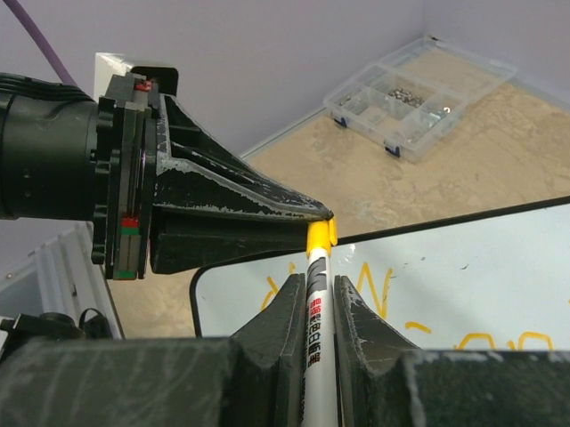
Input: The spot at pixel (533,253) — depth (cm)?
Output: Somewhere near 26.3 cm.
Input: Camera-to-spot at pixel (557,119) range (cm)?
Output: The depth is 53.9 cm.
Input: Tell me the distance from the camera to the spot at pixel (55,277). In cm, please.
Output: It's about 62.1 cm away.
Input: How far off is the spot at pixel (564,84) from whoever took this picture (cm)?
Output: The camera is 55.4 cm from the spot at pixel (564,84).
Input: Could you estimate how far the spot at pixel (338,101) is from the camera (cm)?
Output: Its depth is about 66.7 cm.
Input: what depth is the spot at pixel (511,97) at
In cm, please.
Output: Maybe 59.2 cm.
